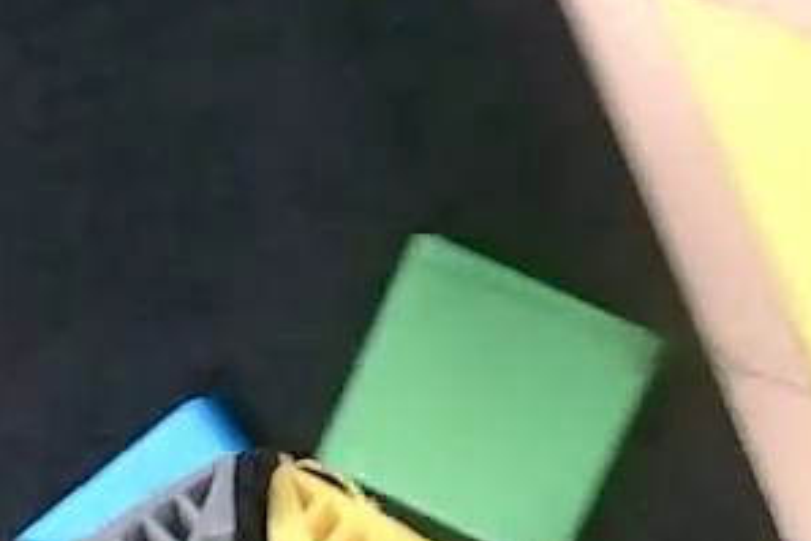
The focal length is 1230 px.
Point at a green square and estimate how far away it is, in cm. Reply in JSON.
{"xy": [485, 400], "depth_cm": 16.5}
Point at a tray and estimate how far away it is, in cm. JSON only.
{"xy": [643, 118], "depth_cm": 16.4}
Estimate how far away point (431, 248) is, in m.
0.17
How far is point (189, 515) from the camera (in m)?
0.12
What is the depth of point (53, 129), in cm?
18.3
